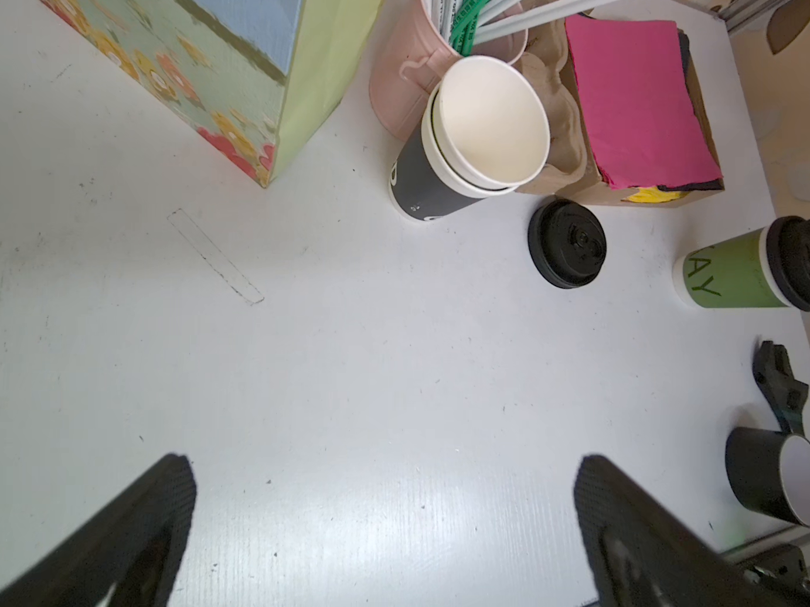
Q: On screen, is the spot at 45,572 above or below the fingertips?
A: In the 2D image, the spot at 45,572 is below the fingertips.
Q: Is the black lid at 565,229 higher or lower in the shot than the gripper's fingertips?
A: In the shot, the black lid at 565,229 appears higher than the gripper's fingertips.
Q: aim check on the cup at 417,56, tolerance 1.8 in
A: No.
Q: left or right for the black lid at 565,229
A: It's right for the black lid at 565,229.
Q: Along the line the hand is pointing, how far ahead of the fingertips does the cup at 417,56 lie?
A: The cup at 417,56 is 268 mm ahead.
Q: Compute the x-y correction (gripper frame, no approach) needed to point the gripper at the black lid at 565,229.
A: Go 186 mm right and 69 mm down.
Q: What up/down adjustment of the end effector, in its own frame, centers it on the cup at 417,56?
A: You'd move 81 mm up.
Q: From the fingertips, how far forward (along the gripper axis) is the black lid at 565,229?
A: Looks like 305 mm.
